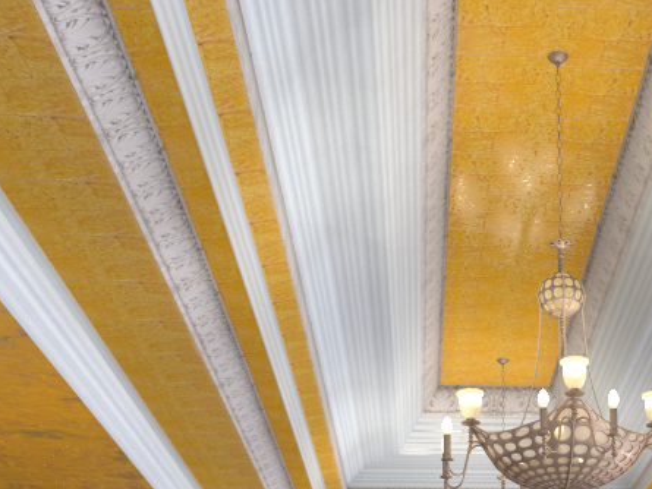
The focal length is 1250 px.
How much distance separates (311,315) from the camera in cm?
725

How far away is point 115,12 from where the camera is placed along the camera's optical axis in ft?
13.6

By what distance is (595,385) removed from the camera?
9.01 m

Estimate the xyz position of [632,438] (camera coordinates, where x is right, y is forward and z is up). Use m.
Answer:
(1.25, 5.04, -0.77)

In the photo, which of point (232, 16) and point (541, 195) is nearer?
point (232, 16)

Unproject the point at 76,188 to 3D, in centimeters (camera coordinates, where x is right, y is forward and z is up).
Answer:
(-91, 496, 18)

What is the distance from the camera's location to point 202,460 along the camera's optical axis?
8242 millimetres

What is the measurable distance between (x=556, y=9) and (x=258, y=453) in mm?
3657

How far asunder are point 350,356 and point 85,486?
82.9 inches

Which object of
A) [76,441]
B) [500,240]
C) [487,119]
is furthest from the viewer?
[500,240]

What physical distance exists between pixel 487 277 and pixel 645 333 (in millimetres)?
1123

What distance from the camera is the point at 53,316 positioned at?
4.85 metres

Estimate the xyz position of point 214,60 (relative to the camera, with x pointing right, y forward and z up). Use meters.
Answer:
(-0.37, 4.71, 0.61)

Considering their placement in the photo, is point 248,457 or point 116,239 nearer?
point 116,239

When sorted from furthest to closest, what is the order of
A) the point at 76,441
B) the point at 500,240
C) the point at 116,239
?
1. the point at 500,240
2. the point at 76,441
3. the point at 116,239

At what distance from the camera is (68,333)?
500 centimetres

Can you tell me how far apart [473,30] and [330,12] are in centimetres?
110

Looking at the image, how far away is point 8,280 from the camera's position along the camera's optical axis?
4453mm

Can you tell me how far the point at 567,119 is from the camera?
651 cm

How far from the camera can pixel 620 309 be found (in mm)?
7827

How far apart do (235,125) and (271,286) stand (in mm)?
1467

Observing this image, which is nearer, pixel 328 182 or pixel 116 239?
pixel 116 239

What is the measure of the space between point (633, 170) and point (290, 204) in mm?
1879
